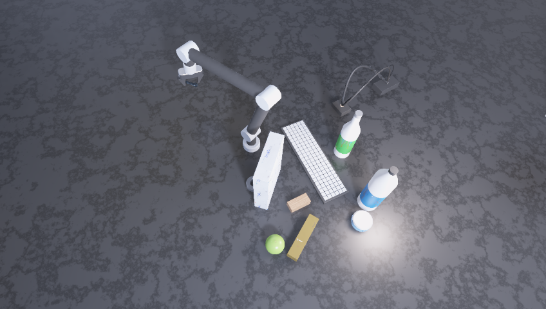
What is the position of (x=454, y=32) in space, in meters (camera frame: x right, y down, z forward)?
(1.148, -0.770, 1.906)

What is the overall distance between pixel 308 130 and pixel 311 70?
42.2cm

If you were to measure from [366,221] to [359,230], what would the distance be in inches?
1.79

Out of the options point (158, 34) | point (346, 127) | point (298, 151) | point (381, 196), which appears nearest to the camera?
point (381, 196)

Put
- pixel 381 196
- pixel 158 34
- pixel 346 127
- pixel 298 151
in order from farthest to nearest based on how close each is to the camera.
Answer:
1. pixel 158 34
2. pixel 298 151
3. pixel 346 127
4. pixel 381 196

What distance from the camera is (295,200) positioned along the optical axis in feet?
4.229

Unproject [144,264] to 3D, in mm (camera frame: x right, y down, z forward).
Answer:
(-499, 429, 1172)

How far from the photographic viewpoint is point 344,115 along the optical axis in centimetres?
155.8

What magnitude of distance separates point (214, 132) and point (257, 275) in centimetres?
69.2

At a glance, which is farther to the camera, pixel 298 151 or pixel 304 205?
pixel 298 151

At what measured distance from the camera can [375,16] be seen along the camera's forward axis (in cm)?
196.0

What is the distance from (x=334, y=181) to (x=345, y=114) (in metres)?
0.397

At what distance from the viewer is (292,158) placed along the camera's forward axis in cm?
142.5

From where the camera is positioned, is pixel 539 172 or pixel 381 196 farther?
pixel 539 172

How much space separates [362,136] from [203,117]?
80.1cm

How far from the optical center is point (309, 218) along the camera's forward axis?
1242 mm

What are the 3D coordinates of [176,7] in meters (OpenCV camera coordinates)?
(-0.623, -0.946, 1.942)

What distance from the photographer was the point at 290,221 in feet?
4.185

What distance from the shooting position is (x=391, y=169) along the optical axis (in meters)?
1.059

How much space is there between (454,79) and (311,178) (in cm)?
106.2

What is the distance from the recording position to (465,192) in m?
1.365

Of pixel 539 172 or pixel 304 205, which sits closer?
pixel 304 205

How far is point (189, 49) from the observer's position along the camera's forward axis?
46.18 inches
